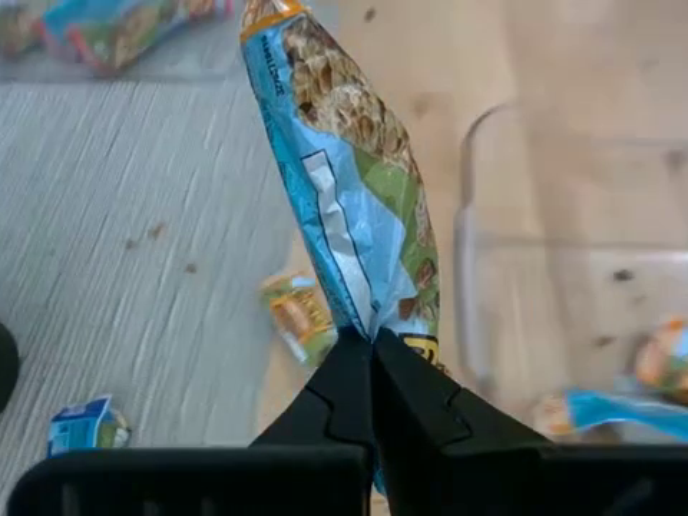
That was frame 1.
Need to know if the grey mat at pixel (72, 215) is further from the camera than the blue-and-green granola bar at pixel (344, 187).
Yes.
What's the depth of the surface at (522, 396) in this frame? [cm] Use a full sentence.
The surface at (522, 396) has a depth from the camera of 25.4 cm.
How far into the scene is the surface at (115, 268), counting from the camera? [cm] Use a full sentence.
The camera sees the surface at (115, 268) at a depth of 28.0 cm.
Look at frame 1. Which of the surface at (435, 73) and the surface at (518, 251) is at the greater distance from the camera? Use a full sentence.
Of the surface at (435, 73) and the surface at (518, 251), the one with the larger depth is the surface at (435, 73).
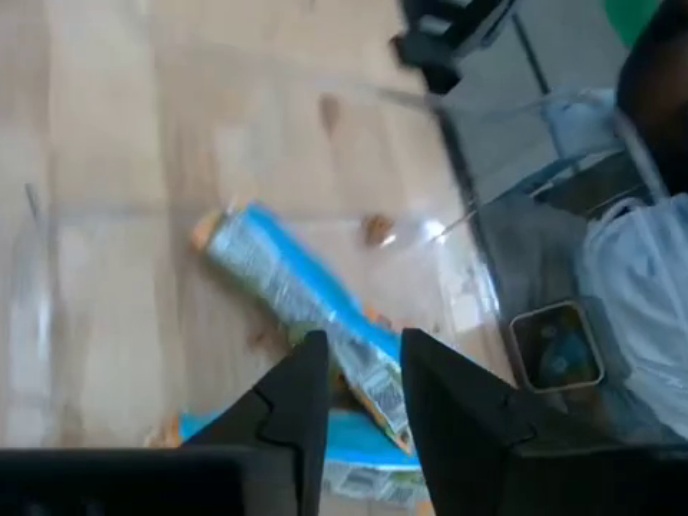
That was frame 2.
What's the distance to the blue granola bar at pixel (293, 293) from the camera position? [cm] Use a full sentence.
The distance between the lens and the blue granola bar at pixel (293, 293) is 18.7 cm.
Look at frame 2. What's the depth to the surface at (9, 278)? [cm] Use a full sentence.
The surface at (9, 278) appears at a camera distance of 16.4 cm.
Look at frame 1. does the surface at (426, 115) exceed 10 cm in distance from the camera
Yes.
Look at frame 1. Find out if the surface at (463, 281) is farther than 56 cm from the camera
No.
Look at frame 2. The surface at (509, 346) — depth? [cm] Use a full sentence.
Relative to the camera, the surface at (509, 346) sits at a depth of 27.3 cm.
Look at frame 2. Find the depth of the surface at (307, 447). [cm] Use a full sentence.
The camera is separated from the surface at (307, 447) by 6.4 cm.
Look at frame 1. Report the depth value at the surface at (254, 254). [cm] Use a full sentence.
The estimated depth of the surface at (254, 254) from the camera is 28.6 cm.
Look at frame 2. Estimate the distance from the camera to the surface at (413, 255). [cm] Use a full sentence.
The range from the camera to the surface at (413, 255) is 26.7 cm.
